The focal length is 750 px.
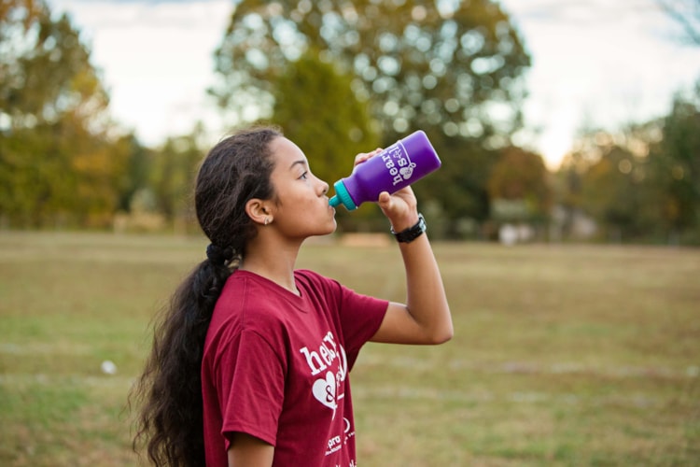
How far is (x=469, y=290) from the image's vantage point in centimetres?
1605

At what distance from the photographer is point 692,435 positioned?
18.0ft

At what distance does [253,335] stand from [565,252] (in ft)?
111

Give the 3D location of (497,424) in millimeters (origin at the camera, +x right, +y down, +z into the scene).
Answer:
(1131, 1469, 5809)

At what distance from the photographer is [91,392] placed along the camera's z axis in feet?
20.8

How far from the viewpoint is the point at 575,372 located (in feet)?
25.9

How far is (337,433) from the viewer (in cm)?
214

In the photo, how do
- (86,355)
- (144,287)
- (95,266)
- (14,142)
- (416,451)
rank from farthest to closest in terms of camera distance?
1. (14,142)
2. (95,266)
3. (144,287)
4. (86,355)
5. (416,451)

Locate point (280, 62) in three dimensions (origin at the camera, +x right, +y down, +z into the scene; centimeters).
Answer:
(-400, -985, 4341)

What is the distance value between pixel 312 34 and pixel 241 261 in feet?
141

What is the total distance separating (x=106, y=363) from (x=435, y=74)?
40.4 m

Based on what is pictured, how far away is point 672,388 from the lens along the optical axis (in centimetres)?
717

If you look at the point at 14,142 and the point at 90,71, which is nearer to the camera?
the point at 14,142

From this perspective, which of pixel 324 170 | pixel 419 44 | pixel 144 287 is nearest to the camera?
pixel 144 287

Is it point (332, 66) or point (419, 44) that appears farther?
point (419, 44)

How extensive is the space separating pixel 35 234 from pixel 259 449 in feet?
137

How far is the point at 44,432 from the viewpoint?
17.0ft

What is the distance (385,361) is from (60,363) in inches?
130

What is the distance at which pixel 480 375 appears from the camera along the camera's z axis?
7633 mm

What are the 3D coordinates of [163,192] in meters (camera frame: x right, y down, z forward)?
(-14.54, -3.17, 58.94)

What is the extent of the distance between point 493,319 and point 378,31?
3508cm

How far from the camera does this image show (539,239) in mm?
46875
